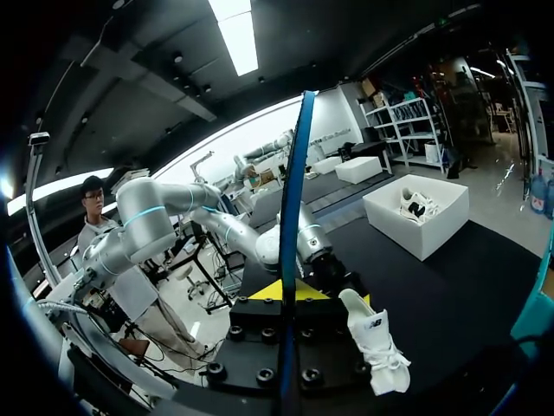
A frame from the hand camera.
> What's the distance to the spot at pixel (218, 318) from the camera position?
1.71 meters
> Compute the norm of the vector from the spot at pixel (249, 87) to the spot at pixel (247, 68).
2.62 meters
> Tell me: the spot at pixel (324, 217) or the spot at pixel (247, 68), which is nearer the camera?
the spot at pixel (324, 217)
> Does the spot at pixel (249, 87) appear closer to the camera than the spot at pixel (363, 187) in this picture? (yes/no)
no
